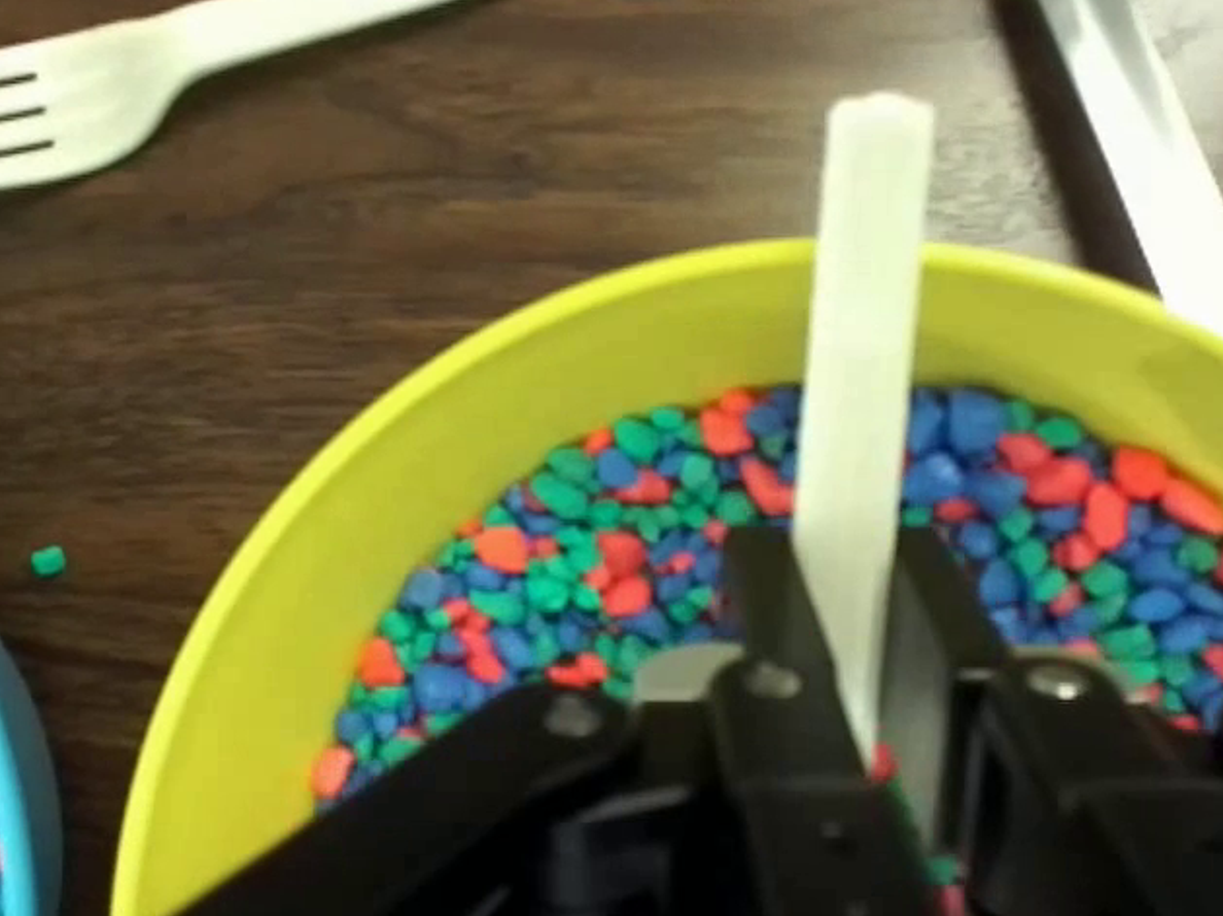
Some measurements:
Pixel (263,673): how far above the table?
Its height is 5.7 cm.
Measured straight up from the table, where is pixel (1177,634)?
Its height is 4.0 cm.
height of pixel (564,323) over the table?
Its height is 6.6 cm.
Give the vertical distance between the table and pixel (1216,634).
Its height is 3.8 cm.
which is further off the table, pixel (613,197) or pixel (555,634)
It's pixel (555,634).
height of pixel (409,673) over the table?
It's 3.8 cm up.
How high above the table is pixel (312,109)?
It's 0.0 cm up.
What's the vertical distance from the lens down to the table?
The camera is at 23.4 cm.
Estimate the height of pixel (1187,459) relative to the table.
Its height is 4.7 cm.
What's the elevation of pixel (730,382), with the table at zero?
Its height is 4.4 cm.
